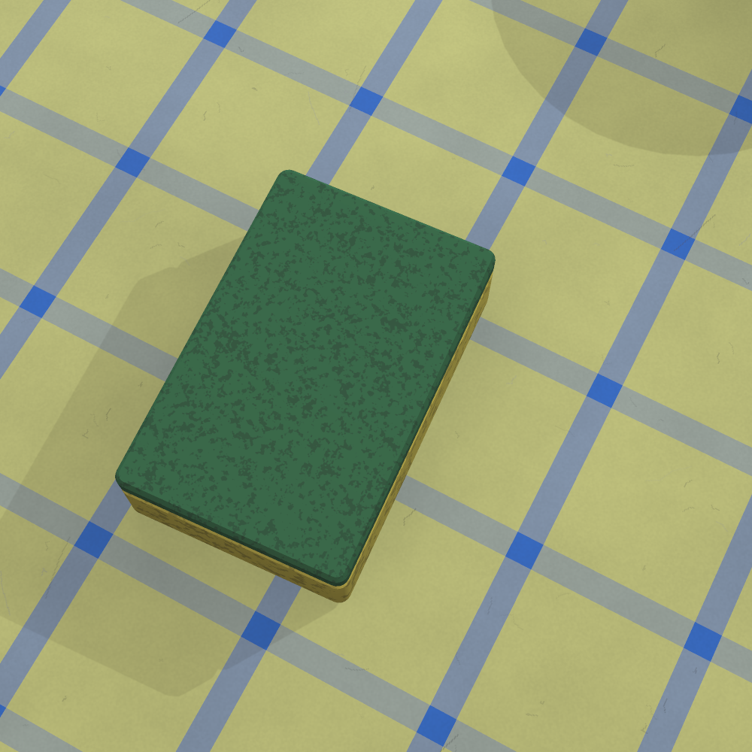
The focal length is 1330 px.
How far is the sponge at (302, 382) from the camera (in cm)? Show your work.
Real span ≈ 9.4 cm
Opposite edges: (224, 551), (385, 207)
Span in pixels = sqrt((385 - 224)^2 + (551 - 207)^2) = 380 px
Distance = focal length * real span / span in pixels = 1330 * 9.4 / 380 = 32.9 cm
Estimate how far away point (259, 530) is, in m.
0.303
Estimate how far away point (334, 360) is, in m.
0.317
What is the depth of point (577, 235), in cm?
35.9
